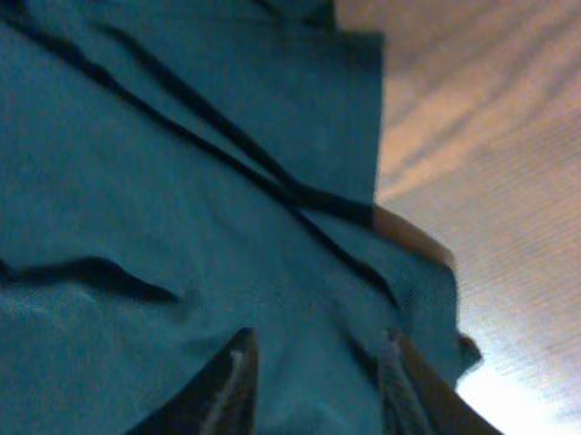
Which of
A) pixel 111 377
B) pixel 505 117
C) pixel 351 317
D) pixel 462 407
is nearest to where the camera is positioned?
pixel 462 407

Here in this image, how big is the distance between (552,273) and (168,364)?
0.241 metres

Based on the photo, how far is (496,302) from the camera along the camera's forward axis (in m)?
0.217

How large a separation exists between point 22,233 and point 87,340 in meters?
0.082

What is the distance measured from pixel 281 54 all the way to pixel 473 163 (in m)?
0.122

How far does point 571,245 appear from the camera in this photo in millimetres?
204

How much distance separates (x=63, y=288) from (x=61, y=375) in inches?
2.46

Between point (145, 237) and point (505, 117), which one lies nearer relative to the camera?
point (505, 117)

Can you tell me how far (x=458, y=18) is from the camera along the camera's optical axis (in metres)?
0.199

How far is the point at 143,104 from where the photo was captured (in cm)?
23.7

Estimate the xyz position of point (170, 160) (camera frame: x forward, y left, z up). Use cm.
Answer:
(23.9, 7.1, 3.4)

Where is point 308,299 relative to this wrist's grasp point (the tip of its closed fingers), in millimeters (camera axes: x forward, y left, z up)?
(141, -4, -14)

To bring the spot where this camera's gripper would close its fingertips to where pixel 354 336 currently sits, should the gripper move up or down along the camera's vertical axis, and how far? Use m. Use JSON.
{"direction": "down", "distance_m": 0.037}

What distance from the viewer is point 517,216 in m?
0.208

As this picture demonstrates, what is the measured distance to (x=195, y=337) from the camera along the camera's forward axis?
0.255 meters

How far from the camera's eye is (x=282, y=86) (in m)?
0.220

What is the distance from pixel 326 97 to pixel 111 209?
0.149m

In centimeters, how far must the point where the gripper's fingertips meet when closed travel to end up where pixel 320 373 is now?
16.0

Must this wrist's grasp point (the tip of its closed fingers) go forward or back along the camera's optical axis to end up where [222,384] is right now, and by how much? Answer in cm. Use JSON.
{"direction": "back", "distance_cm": 2.8}

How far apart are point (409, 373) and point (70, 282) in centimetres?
25.7

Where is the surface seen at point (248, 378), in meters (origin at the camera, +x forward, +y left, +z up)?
(0.085, 0.009, -0.035)

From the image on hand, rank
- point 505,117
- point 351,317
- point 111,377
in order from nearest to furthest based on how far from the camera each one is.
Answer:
1. point 505,117
2. point 351,317
3. point 111,377

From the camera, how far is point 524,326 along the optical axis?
21.6 cm

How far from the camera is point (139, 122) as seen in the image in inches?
9.40

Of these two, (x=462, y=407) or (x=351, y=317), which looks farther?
(x=351, y=317)

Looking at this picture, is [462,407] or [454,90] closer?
[462,407]

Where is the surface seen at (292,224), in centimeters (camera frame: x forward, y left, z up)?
(23.0, -0.2, -0.4)
